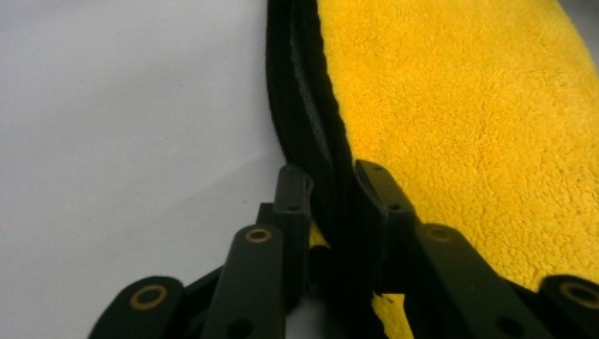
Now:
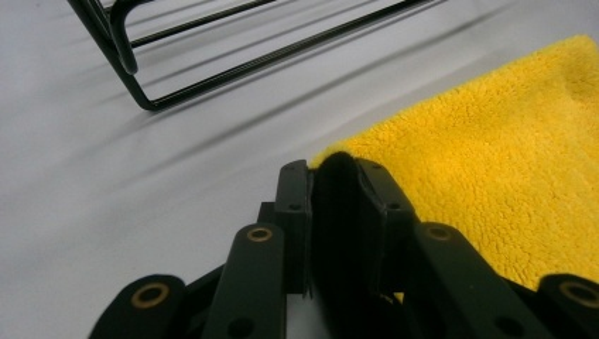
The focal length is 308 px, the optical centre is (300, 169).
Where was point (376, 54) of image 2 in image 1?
out of view
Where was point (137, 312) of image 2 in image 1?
on the gripper
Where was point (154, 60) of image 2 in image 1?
out of view
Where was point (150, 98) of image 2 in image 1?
out of view
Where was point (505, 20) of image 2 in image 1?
out of view
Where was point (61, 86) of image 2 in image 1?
out of view
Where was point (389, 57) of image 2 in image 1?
out of view
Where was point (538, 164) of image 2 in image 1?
out of view
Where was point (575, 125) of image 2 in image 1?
out of view
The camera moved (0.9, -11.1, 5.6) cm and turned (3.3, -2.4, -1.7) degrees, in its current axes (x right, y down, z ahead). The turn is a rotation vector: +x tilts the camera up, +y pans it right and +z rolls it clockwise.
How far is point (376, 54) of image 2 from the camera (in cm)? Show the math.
Match in image 1: out of view, so can't triangulate
Depth ≈ 15.2 cm
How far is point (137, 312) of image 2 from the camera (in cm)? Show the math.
Match in image 1: it moves with the camera, so can't triangulate
Depth ≈ 5.3 cm
